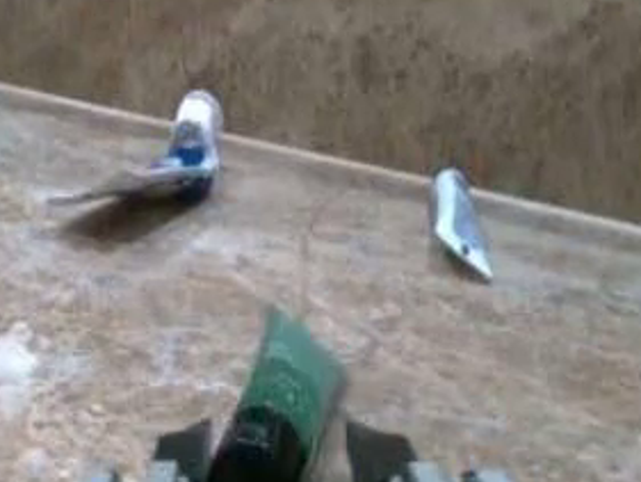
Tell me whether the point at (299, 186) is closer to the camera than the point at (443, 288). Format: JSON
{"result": false}
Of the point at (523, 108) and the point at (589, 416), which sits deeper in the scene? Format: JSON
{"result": "point at (523, 108)"}
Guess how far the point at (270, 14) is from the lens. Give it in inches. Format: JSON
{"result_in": 21.3}
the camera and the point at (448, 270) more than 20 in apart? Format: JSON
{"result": false}
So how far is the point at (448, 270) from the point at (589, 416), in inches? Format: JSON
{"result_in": 4.6}
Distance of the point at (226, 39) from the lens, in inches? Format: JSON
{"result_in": 21.7}
